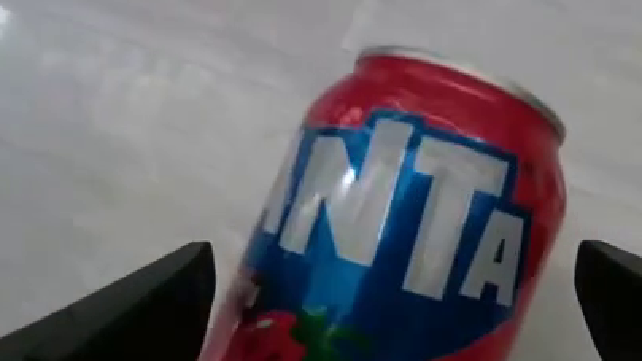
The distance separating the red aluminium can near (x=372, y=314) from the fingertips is 2 centimetres.
